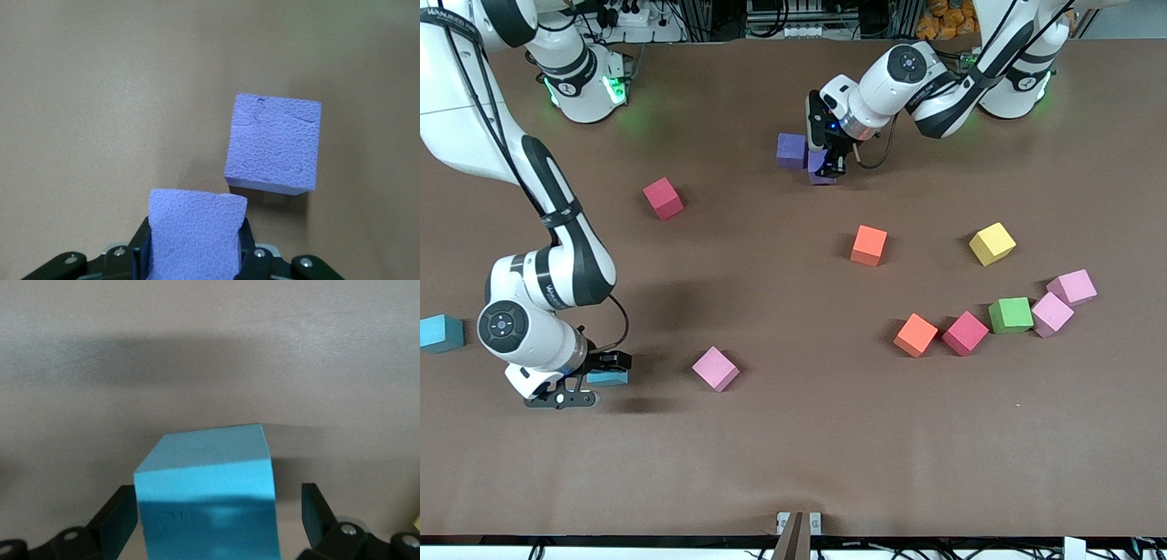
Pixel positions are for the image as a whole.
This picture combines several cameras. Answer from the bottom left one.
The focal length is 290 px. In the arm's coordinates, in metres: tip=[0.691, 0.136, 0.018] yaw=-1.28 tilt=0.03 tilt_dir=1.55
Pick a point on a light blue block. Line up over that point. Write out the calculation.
Light blue block: pixel (208, 497)
Where the gripper would land: (219, 487)
Offset right in the image ≈ -0.001 m
Offset up in the image ≈ 0.016 m (measured in the arm's xy plane; from this camera angle, the point appears below the landing spot)
Image right, in the arm's axes = (cos(yaw), sin(yaw)) = (cos(-1.28), sin(-1.28)) = (0.287, -0.958)
Image up, in the arm's axes = (-sin(yaw), cos(yaw)) = (0.958, 0.287)
Move = offset right × image right + offset up × image up = -0.001 × (0.287, -0.958) + 0.016 × (0.958, 0.287) = (0.015, 0.006) m
New position = tip + move = (0.691, 0.136) + (0.015, 0.006) = (0.706, 0.142) m
Distance to move = √(0.015² + 0.006²) = 0.016 m
Lined up to begin with (within 0.02 m)? 0.016 < 0.02, so yes
